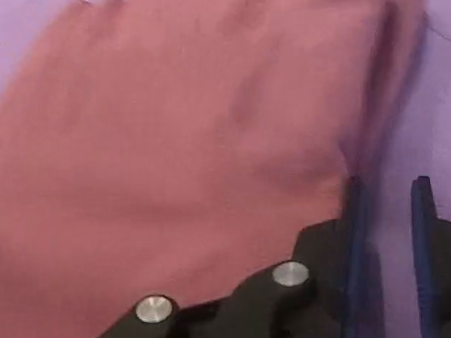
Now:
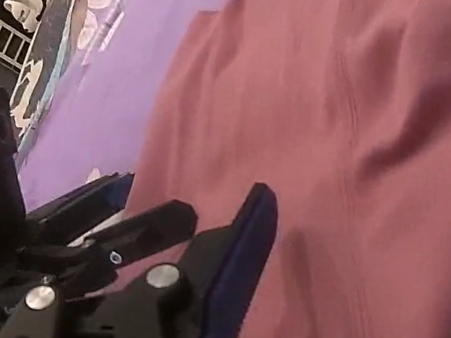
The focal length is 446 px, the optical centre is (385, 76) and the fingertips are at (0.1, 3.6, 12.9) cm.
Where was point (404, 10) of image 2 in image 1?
[277, 28]
